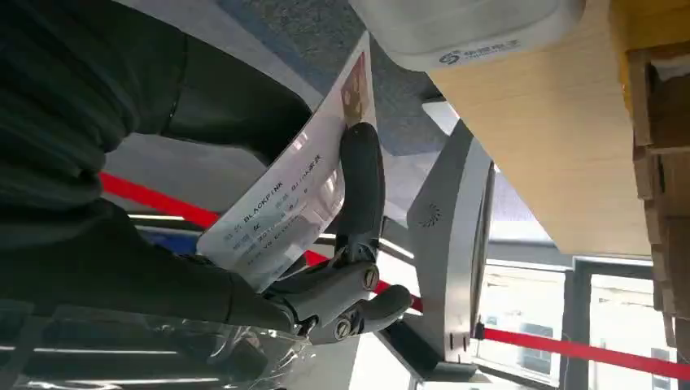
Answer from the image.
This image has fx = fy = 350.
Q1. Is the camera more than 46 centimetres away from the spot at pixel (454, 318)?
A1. yes

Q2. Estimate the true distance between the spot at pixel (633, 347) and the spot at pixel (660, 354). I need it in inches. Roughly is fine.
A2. Just about 5 inches.

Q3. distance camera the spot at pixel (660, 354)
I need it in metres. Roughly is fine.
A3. Around 2.36 metres.

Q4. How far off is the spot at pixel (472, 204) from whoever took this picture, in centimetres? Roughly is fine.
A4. About 130 centimetres from the camera.

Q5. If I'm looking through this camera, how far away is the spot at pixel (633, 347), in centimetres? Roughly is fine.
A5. Maybe 245 centimetres.

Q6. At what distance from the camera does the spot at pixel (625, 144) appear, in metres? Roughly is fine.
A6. It's 0.25 metres away.

